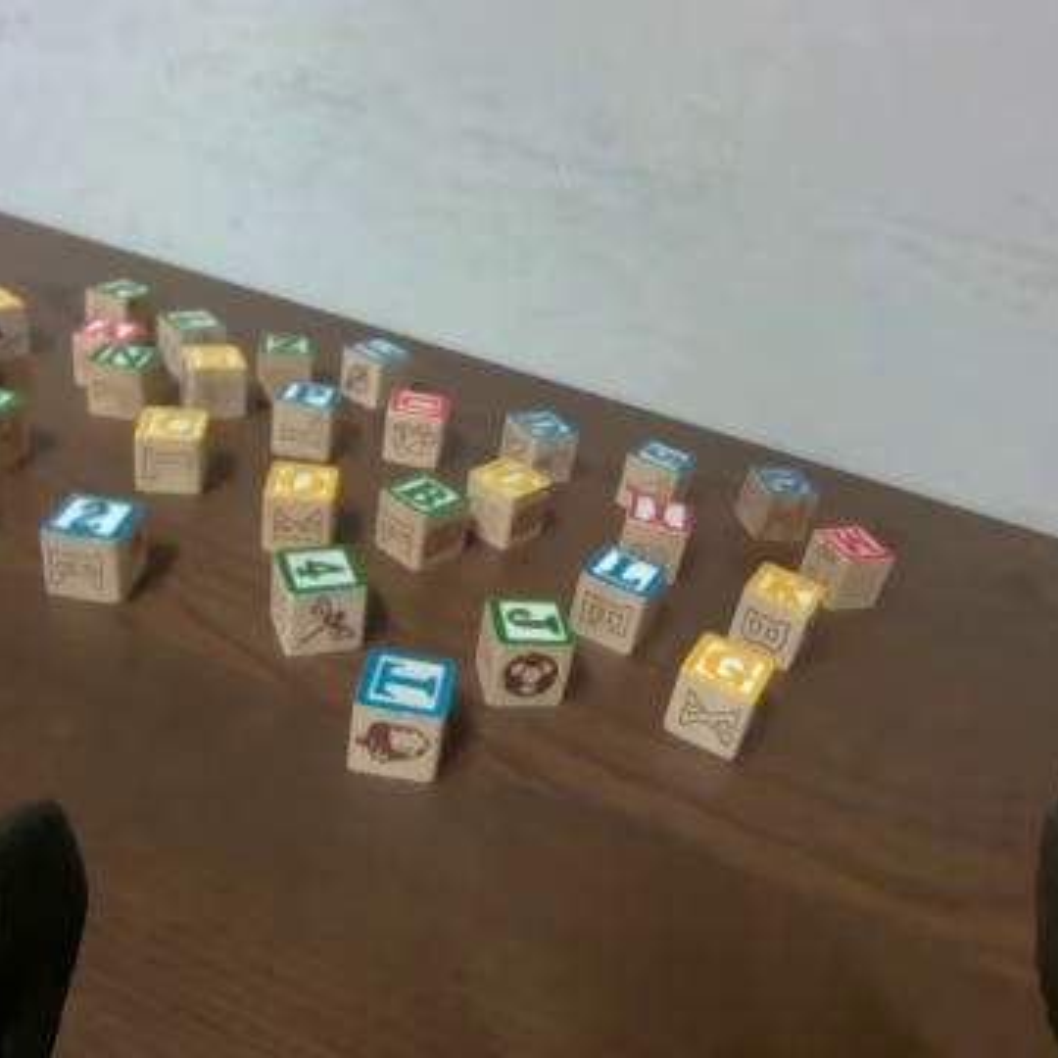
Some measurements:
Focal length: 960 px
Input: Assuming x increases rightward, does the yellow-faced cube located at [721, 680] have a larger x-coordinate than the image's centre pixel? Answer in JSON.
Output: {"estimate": "yes"}
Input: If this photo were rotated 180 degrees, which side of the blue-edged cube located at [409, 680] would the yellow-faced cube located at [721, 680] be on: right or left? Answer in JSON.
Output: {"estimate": "left"}
